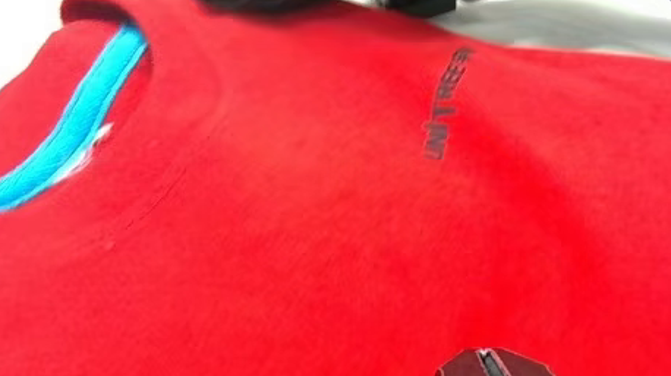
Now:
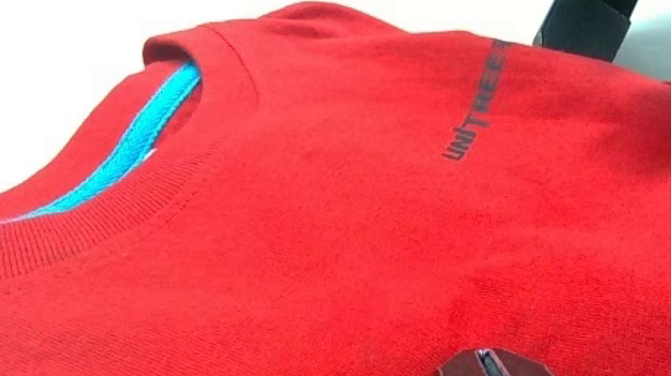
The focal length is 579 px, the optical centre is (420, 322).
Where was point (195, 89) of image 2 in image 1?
[143, 58]
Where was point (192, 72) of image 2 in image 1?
[135, 38]
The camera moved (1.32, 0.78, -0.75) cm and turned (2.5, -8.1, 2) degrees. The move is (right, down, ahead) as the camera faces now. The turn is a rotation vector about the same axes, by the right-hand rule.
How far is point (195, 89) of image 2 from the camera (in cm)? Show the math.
Match in image 1: (143, 58)
Lens distortion: small
Without the rotation = (143, 58) rotated by (-2.5, 8.1, -2) degrees = (234, 109)
Shift in x = 234 - 195 = 39 px
Pixels from centre = 234 - 420 = -186 px
Depth = (focal length * move right - pixels from centre * move ahead) / shift = (579 * 1.32 - (-186) * (-0.75)) / 39 = (764.28 - 139.5) / 39 = 624.78 / 39 = 16.0 cm
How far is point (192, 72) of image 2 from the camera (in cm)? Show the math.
Match in image 1: (135, 38)
Lens distortion: small
Without the rotation = (135, 38) rotated by (-2.5, 8.1, -2) degrees = (227, 92)
Shift in x = 227 - 192 = 35 px
Pixels from centre = 227 - 420 = -193 px
Depth = (focal length * move right - pixels from centre * move ahead) / shift = (579 * 1.32 - (-193) * (-0.75)) / 35 = (764.28 - 144.75) / 35 = 619.53 / 35 = 17.7 cm
